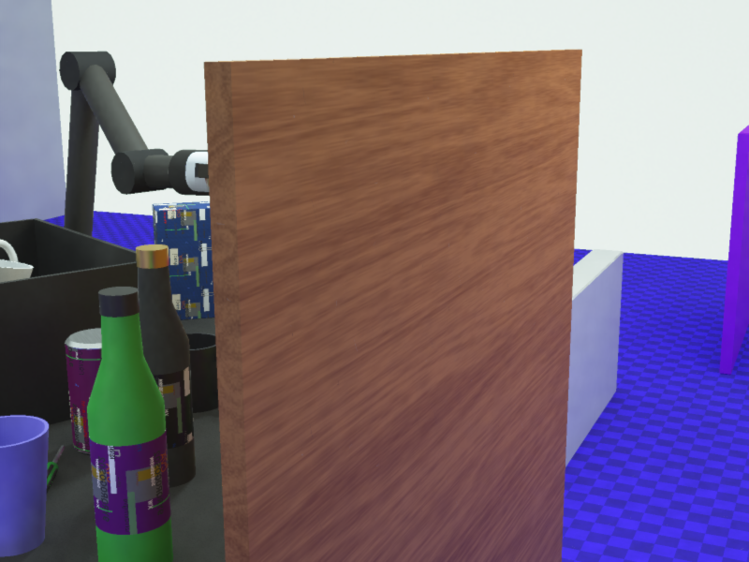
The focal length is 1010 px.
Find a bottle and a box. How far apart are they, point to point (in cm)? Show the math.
Bottle: at (128, 441), depth ≈ 77.8 cm
Box: at (187, 256), depth ≈ 154.2 cm
Offset in the image plane ≈ 18.8 cm
Depth offset = 154.2 - 77.8 = 76.4 cm
Distance = √(offset in the image plane² + depth offset²) = √(18.8² + 76.4²) = 78.7 cm
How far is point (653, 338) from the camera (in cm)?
384.0
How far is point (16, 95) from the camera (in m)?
6.187
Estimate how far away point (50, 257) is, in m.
1.440
